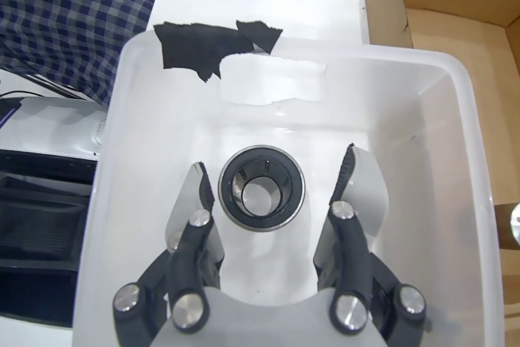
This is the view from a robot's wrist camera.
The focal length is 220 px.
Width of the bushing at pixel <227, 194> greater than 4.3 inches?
no
